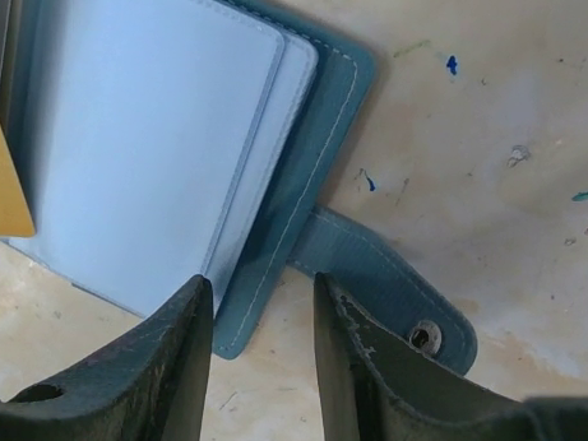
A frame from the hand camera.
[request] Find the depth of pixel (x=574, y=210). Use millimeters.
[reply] 130
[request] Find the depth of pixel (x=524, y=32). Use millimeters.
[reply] 115
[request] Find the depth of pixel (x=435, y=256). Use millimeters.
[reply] 144
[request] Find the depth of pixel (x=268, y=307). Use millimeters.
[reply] 165
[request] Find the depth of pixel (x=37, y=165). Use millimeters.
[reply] 148
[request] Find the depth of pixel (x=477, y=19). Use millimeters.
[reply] 116
